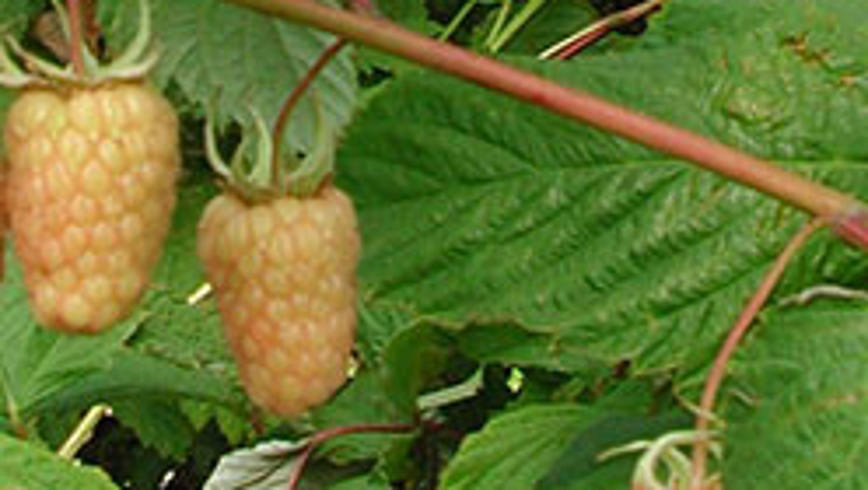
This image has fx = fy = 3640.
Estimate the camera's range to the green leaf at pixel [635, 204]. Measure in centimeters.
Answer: 44.3 centimeters
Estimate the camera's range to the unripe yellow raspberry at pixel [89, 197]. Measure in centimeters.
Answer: 41.0 centimeters
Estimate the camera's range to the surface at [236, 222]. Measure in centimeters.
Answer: 43.6 centimeters
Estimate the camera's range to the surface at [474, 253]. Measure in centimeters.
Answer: 45.2 centimeters
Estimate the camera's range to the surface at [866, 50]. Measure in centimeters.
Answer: 44.2 centimeters
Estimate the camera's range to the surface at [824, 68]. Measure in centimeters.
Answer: 44.0 centimeters
